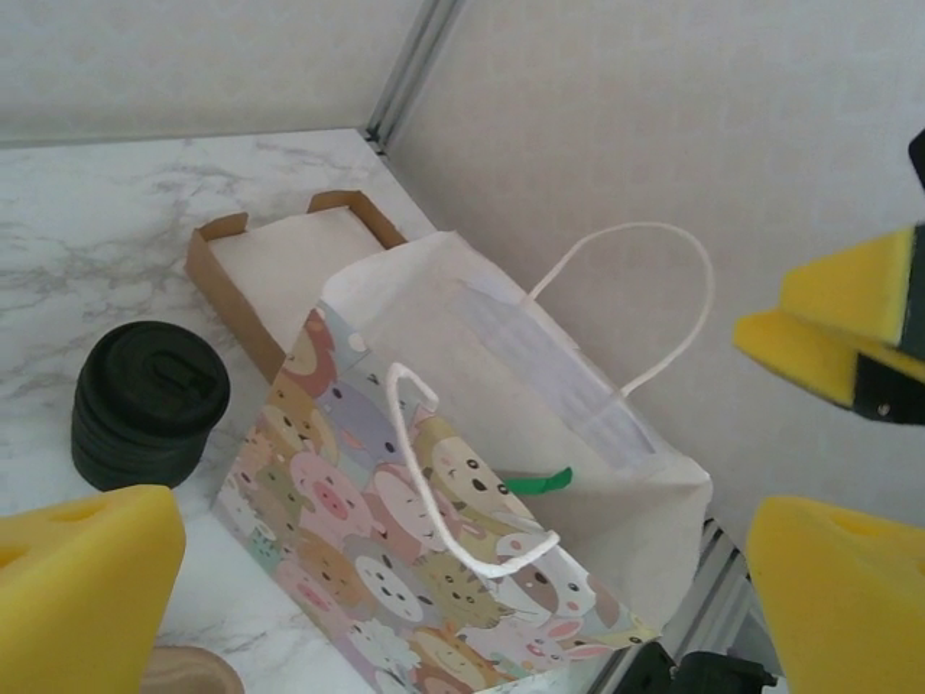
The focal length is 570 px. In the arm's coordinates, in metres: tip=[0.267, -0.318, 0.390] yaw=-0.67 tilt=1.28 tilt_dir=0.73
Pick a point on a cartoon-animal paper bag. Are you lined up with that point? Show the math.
Cartoon-animal paper bag: pixel (363, 506)
Spot straight below the gripper: below the image
Offset right in the image ≈ 0.046 m
Offset up in the image ≈ 0.093 m
Image right, in the arm's axes = (cos(yaw), sin(yaw)) = (cos(-0.67), sin(-0.67)) = (0.784, -0.621)
Image up, in the arm's axes = (-sin(yaw), cos(yaw)) = (0.621, 0.784)
Move = offset right * image right + offset up * image up = 0.046 * (0.784, -0.621) + 0.093 * (0.621, 0.784) = (0.094, 0.044) m
Target = tip + move = (0.267, -0.318) + (0.094, 0.044) = (0.361, -0.274) m
Distance to move = sqrt(0.094^2 + 0.044^2) = 0.104 m
Lined up (within 0.02 m)? 0.104 >= 0.02, so no
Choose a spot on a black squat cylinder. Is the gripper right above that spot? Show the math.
Black squat cylinder: pixel (153, 383)
Spot straight below the gripper: below the image
Offset right in the image ≈ -0.080 m
Offset up in the image ≈ 0.169 m
Image right, in the arm's axes = (cos(yaw), sin(yaw)) = (cos(-0.67), sin(-0.67)) = (0.784, -0.621)
Image up, in the arm's axes = (-sin(yaw), cos(yaw)) = (0.621, 0.784)
Move = offset right * image right + offset up * image up = -0.080 * (0.784, -0.621) + 0.169 * (0.621, 0.784) = (0.042, 0.182) m
Target = tip + move = (0.267, -0.318) + (0.042, 0.182) = (0.309, -0.136) m
Distance to move = sqrt(0.042^2 + 0.182^2) = 0.187 m
Lined up (within 0.02 m)? 0.187 >= 0.02, so no
